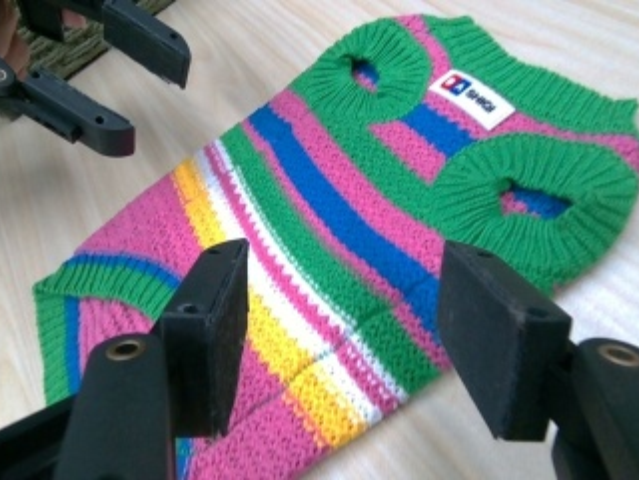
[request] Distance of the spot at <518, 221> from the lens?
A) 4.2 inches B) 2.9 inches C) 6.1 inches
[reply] C
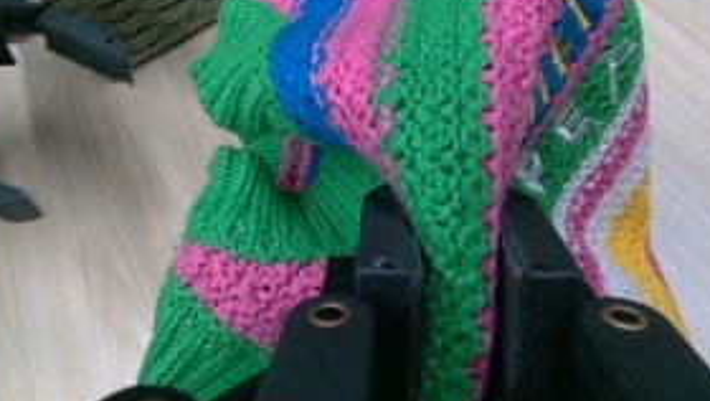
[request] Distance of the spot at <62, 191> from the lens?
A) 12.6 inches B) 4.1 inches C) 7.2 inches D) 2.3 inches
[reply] A
